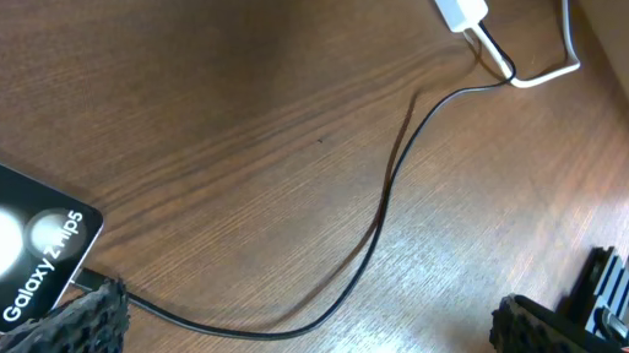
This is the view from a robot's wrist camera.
claw tip to the phone distance	0.19 m.
